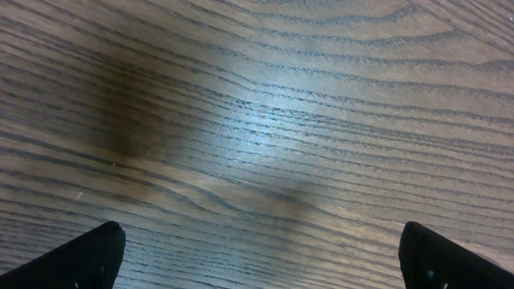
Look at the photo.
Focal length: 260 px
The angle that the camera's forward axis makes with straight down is 13°.
